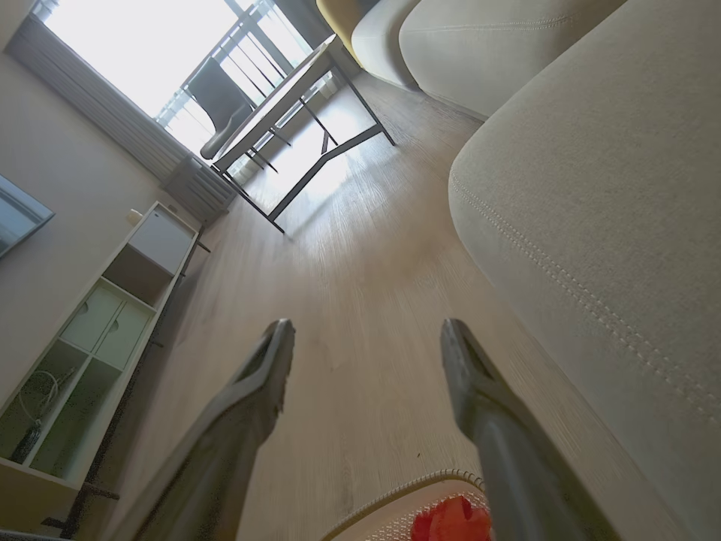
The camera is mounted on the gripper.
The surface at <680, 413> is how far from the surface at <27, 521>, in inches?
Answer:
Approximately 75.2 in.
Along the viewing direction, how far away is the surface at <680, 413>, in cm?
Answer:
It's 19.0 cm away.
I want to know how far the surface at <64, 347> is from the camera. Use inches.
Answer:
59.5 in from the camera.
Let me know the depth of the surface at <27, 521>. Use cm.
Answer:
About 126.5 cm.
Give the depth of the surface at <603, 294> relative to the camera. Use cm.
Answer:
23.3 cm or so.
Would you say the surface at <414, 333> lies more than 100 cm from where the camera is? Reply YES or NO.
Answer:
NO
